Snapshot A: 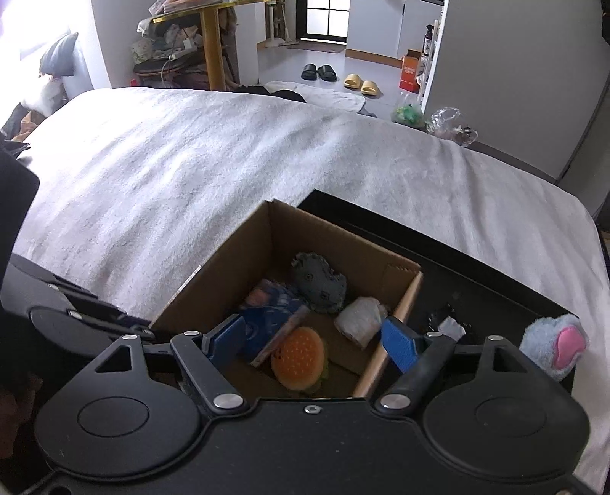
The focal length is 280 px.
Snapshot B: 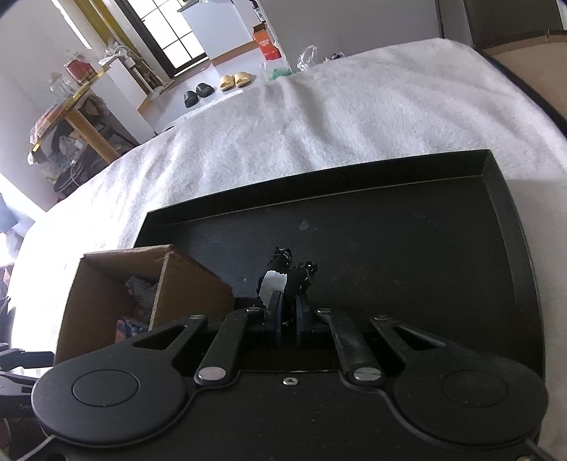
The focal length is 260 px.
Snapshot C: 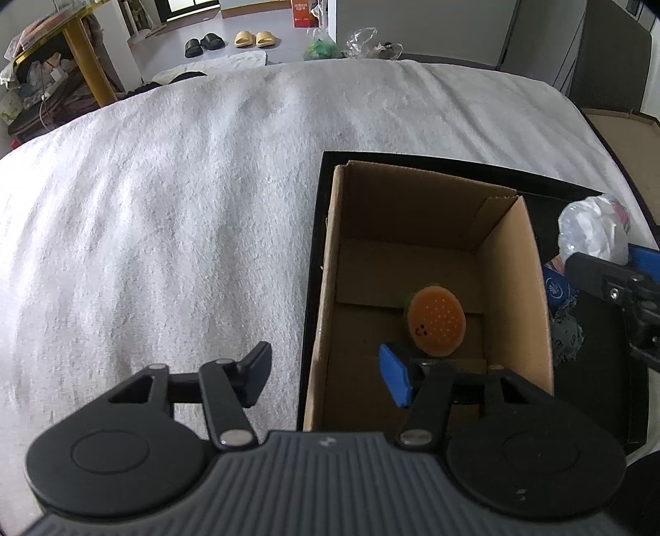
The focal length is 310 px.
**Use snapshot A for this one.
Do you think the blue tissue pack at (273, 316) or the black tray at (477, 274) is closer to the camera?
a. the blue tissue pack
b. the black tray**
a

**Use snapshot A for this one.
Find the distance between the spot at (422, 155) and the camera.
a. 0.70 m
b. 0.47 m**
b

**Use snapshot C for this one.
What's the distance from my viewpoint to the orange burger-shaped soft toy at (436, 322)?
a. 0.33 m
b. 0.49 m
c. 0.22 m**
c

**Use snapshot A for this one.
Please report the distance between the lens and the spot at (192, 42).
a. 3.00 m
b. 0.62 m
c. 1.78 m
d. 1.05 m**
d

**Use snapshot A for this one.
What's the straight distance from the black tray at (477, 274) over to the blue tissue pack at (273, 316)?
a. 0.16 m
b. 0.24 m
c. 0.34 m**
b

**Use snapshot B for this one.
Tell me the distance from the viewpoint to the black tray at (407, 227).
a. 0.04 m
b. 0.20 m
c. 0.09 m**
b

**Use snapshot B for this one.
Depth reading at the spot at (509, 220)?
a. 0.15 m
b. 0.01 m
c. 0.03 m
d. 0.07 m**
a

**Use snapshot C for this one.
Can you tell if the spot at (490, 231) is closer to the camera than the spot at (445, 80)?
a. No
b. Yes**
b

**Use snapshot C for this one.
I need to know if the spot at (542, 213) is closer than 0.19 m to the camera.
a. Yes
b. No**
b

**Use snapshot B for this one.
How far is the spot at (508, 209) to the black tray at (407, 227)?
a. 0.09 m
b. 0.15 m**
a

